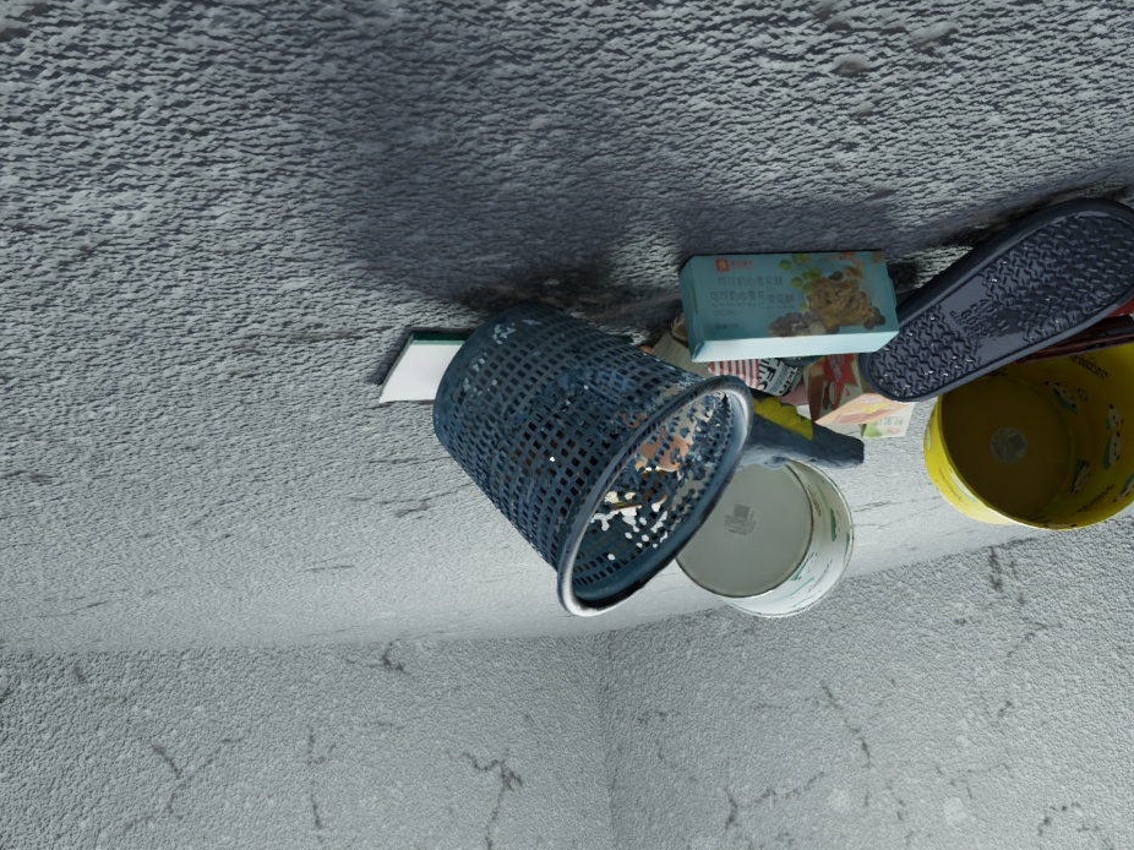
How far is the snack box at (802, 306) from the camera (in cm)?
92.7
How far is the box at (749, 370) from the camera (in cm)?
103.0
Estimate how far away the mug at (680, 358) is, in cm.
105.7
